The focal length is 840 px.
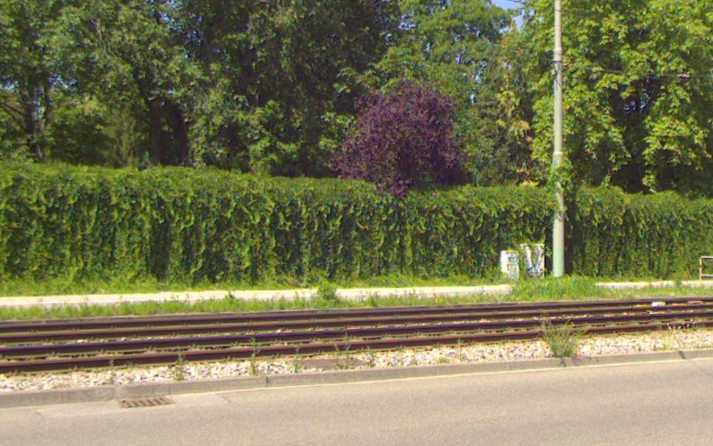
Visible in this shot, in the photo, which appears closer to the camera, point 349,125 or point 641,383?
point 641,383

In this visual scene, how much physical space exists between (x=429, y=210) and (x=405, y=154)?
70.2 inches

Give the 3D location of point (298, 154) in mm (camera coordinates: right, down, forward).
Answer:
(-2330, -2651, 34133)

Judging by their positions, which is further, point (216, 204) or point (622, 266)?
point (622, 266)

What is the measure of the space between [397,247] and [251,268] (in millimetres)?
4595

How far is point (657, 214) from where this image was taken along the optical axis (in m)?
29.6

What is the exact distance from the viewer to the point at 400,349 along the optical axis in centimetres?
1048

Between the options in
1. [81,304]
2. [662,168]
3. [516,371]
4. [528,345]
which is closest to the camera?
[516,371]

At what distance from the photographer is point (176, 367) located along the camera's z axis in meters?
8.66

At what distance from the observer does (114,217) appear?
20530 millimetres

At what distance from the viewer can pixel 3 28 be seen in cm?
2449

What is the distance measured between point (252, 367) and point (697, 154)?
2877 cm

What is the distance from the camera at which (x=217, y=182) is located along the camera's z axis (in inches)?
859

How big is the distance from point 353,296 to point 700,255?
58.8 ft

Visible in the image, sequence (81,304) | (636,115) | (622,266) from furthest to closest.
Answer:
(636,115), (622,266), (81,304)

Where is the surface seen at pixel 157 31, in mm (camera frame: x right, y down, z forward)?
(-6286, -5822, 26998)

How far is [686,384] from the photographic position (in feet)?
27.8

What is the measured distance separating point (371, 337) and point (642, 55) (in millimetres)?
27190

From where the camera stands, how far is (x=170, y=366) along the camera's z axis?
8.75 metres

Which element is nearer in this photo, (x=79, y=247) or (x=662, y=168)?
(x=79, y=247)

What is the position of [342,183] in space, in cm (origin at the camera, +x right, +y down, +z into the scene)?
(-38, -107, 2360)

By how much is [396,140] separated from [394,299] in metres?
7.35

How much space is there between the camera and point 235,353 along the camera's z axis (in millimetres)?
10761
